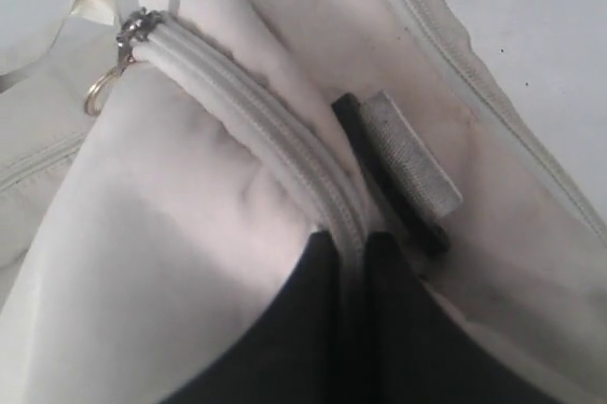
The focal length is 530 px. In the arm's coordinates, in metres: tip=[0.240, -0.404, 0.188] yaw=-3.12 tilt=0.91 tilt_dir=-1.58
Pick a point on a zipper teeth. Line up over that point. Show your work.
Zipper teeth: at (306, 164)
Where the gripper would land: (332, 375)
Offset right in the image: about -0.011 m
Offset up in the image: about 0.023 m
Image right, in the arm's axes = (cos(yaw), sin(yaw)) = (cos(-3.12), sin(-3.12)) = (-1.000, -0.022)
Image up, in the arm's axes = (-sin(yaw), cos(yaw)) = (0.022, -1.000)
Move = offset right * image right + offset up * image up = -0.011 * (-1.000, -0.022) + 0.023 * (0.022, -1.000) = (0.012, -0.023) m
Goal = tip + move = (0.240, -0.404) + (0.012, -0.023) = (0.252, -0.427) m
Distance to move = sqrt(0.012^2 + (-0.023)^2) = 0.026 m
Lined up to begin with (within 0.02 m)? 0.026 >= 0.02, so no
